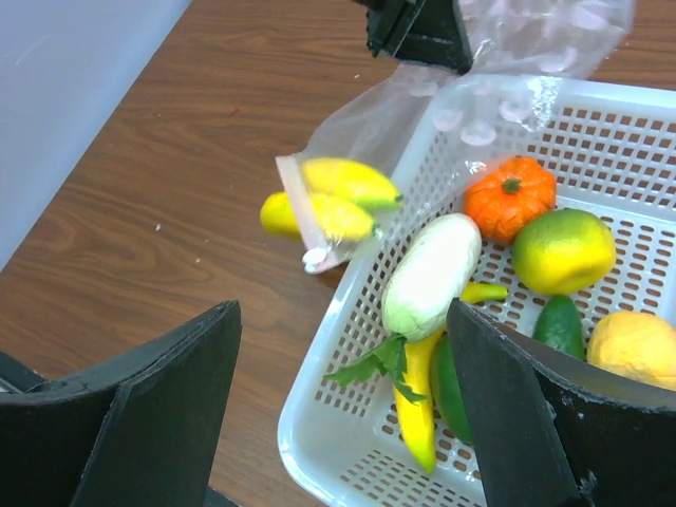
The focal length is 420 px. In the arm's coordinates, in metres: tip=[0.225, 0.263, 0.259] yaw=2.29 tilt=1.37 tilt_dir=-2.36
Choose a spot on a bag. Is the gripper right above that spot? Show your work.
Bag: pixel (583, 29)
Spot straight below the gripper: (415, 392)
Error right in the image: about 0.158 m
Error up in the image: about 0.252 m
Image right, in the arm's axes = (cos(yaw), sin(yaw)) = (cos(2.29), sin(2.29)) = (-0.659, 0.752)
Image up, in the arm's axes = (-sin(yaw), cos(yaw)) = (-0.752, -0.659)
Move = error right * image right + error up * image up = 0.158 * (-0.659, 0.752) + 0.252 * (-0.752, -0.659) = (-0.294, -0.047) m
Target = tip + move = (0.225, 0.263) + (-0.294, -0.047) = (-0.069, 0.216) m
Distance to move = sqrt((-0.294)^2 + (-0.047)^2) = 0.298 m
Lined up (within 0.02 m)? 0.298 >= 0.02, so no
